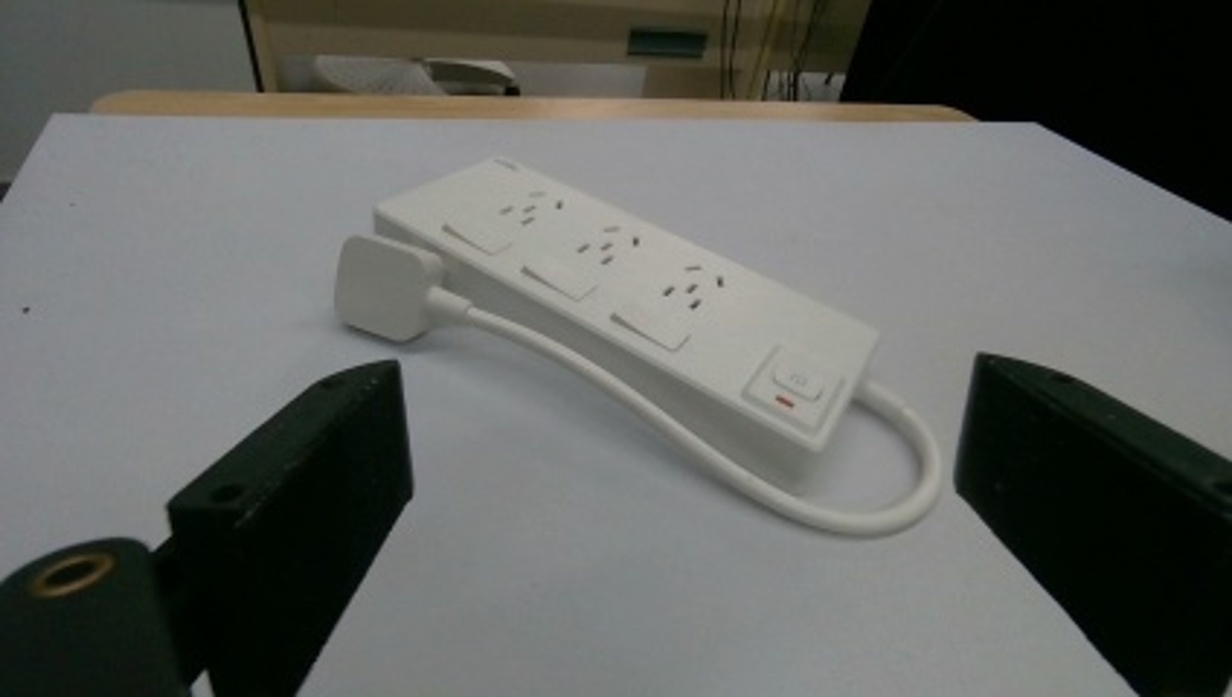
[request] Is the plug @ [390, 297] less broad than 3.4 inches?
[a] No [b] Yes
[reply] b
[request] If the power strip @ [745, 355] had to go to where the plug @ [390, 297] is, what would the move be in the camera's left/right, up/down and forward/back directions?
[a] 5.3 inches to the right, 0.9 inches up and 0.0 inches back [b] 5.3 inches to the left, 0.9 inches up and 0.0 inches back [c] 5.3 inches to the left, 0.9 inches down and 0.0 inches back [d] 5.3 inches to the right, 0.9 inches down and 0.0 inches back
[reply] b
